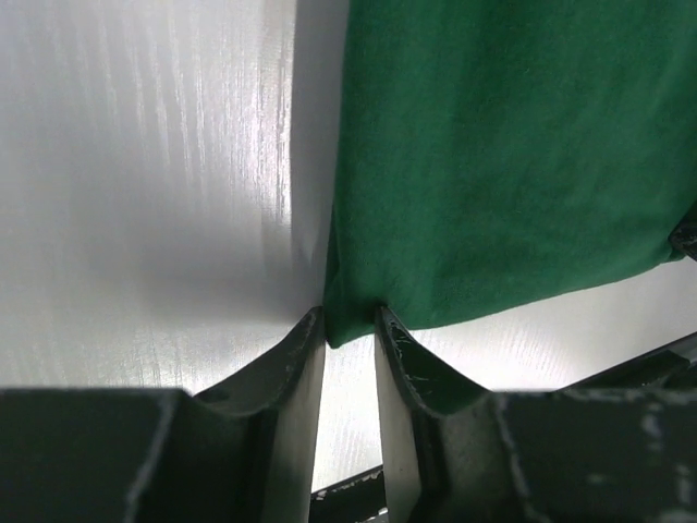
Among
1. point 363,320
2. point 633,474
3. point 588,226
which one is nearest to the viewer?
point 633,474

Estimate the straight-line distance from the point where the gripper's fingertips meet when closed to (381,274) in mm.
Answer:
19

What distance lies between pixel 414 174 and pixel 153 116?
0.080 metres

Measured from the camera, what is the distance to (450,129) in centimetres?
14.3

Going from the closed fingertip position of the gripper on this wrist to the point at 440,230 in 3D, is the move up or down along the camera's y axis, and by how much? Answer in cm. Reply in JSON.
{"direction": "up", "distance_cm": 2.9}

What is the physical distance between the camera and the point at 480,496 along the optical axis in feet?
0.125

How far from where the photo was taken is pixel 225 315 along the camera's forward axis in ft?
0.439

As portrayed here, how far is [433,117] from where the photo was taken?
0.452ft

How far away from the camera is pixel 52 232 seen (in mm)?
101

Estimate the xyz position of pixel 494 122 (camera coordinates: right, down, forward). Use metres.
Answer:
(0.051, -0.048, 0.150)

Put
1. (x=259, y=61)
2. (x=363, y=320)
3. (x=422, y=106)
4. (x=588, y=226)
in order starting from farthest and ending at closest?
(x=588, y=226)
(x=363, y=320)
(x=422, y=106)
(x=259, y=61)

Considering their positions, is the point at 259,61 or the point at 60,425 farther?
the point at 259,61

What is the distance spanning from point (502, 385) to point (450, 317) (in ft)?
0.296

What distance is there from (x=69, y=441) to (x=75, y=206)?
3.37 inches

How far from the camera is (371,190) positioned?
13.7 centimetres

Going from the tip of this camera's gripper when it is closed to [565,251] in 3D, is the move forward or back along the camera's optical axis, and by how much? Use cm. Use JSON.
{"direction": "forward", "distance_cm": 4.9}

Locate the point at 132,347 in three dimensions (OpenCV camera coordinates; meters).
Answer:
(-0.063, 0.025, 0.123)

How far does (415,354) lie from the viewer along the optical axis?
0.100 meters

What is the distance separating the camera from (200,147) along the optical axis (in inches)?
4.30

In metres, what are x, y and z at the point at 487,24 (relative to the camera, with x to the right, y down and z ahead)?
(0.043, -0.073, 0.133)

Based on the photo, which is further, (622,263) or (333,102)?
(622,263)

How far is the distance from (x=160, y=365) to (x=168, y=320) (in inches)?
0.63

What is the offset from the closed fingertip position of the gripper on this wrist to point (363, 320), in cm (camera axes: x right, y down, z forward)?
(0.7, 0.5, 0.8)

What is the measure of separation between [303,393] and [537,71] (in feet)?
0.442

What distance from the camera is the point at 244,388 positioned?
79mm

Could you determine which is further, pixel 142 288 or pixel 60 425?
pixel 142 288

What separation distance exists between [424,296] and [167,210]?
10.0cm
